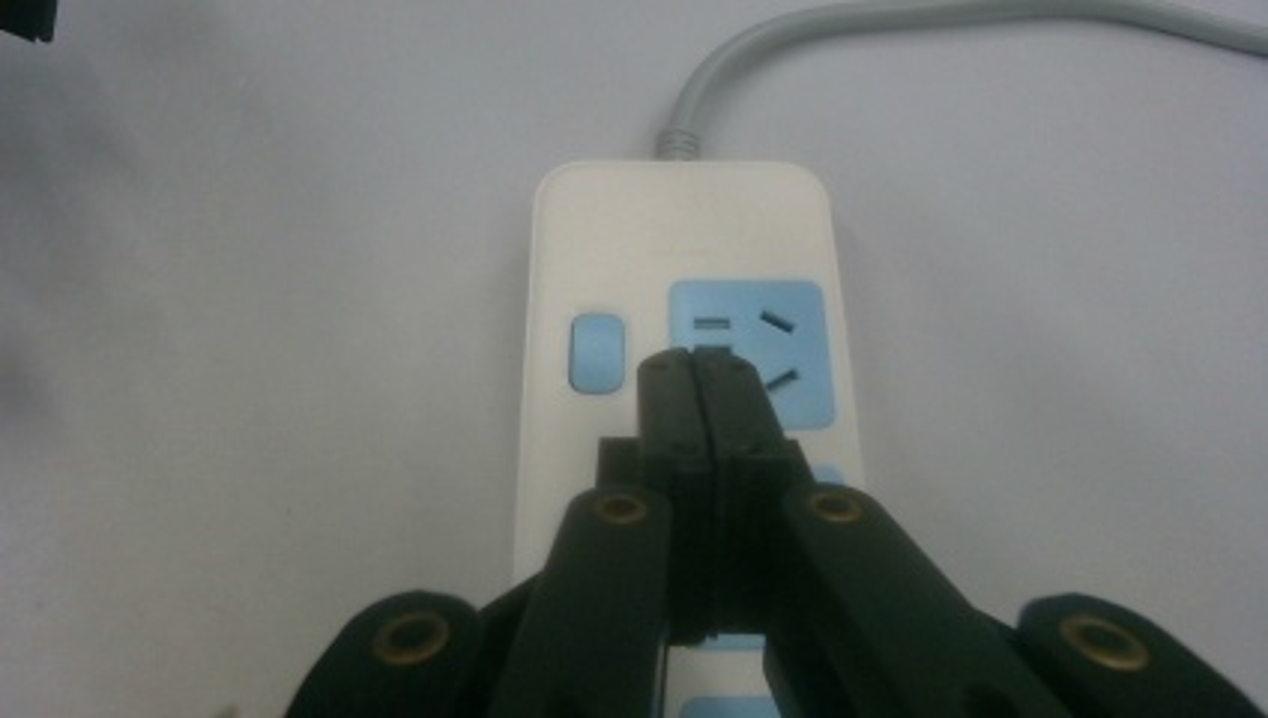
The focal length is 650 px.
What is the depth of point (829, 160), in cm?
19.5
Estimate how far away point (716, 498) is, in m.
0.078
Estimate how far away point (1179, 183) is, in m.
0.195
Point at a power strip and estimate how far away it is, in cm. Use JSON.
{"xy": [683, 246], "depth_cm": 15.1}
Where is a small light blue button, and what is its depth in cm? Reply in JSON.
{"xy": [596, 357], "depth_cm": 14.2}
